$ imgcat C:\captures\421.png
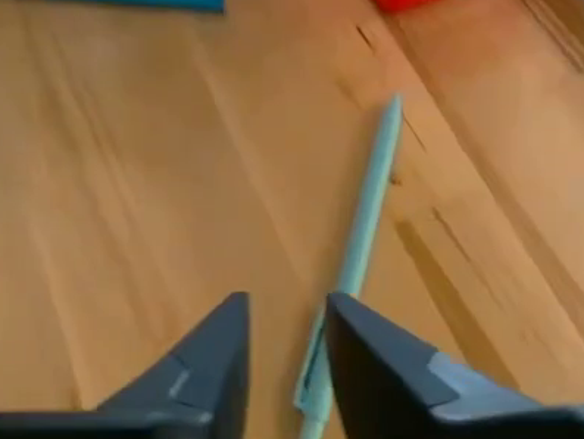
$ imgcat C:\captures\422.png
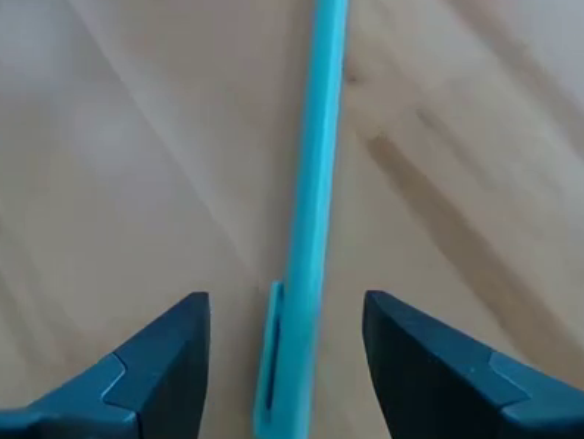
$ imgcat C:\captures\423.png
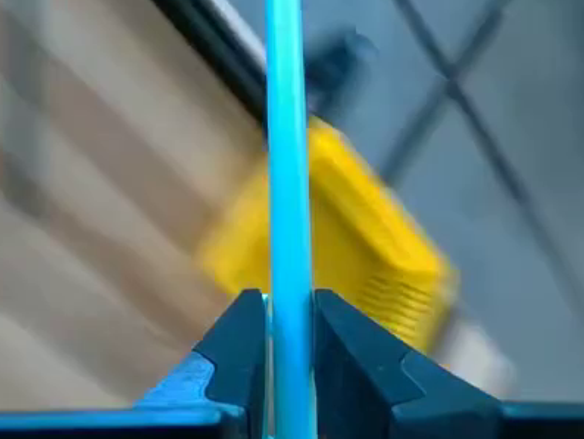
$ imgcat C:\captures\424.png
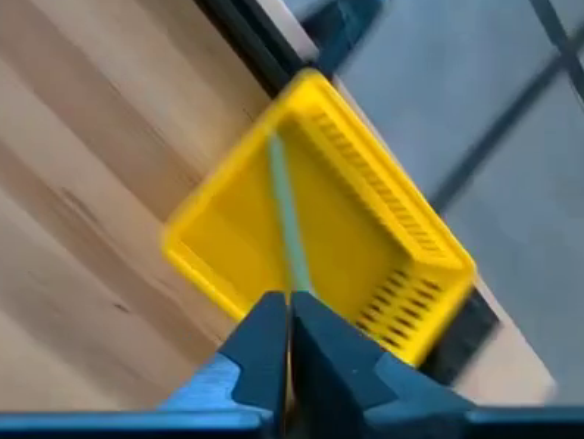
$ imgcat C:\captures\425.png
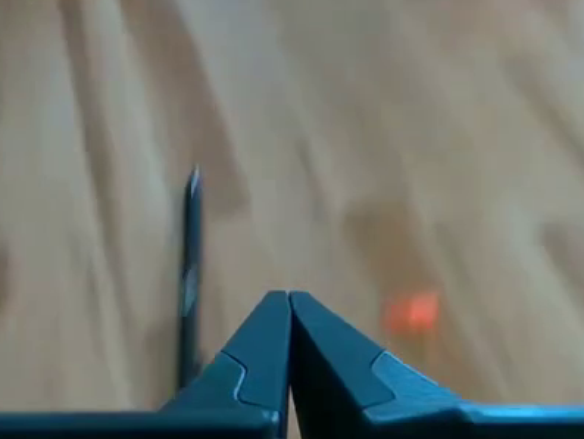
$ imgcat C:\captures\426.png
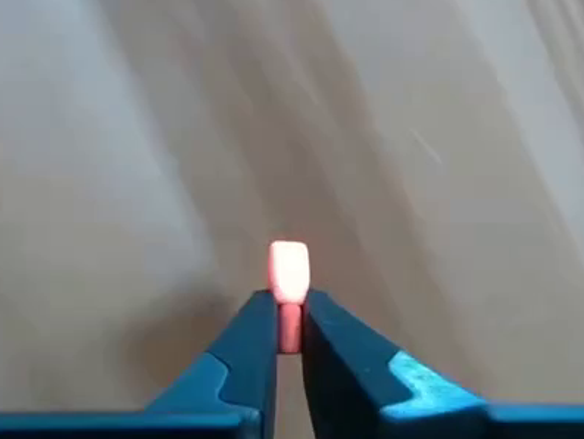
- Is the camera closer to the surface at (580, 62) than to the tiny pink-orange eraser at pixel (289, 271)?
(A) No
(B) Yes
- (A)
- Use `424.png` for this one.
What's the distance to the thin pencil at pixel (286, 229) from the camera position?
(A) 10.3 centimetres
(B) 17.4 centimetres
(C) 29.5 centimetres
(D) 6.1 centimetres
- (C)
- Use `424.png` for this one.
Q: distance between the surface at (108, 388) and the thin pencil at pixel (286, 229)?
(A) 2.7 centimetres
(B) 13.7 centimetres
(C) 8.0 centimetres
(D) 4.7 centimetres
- (B)
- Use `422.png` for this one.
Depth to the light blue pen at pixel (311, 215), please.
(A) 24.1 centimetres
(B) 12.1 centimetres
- (B)
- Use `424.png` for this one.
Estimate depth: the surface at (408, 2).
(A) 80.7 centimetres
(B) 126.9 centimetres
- (B)
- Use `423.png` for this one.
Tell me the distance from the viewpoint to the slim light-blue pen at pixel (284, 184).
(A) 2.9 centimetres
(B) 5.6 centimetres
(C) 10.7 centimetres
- (C)
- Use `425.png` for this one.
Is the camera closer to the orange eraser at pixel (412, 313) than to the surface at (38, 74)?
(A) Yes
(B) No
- (A)
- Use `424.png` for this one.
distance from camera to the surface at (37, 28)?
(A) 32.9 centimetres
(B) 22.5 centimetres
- (B)
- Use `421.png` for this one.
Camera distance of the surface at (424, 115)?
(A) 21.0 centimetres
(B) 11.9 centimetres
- (A)
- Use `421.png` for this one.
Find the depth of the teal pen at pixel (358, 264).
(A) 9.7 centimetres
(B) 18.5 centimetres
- (B)
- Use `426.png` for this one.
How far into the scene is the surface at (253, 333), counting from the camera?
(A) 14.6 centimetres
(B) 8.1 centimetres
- (B)
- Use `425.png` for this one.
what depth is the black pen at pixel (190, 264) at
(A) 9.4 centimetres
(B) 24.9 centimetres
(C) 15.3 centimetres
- (B)
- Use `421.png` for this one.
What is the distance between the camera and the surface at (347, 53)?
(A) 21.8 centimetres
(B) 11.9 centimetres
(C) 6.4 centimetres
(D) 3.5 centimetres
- (A)
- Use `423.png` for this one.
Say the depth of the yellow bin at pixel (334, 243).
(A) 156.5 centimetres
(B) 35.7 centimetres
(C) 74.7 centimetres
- (B)
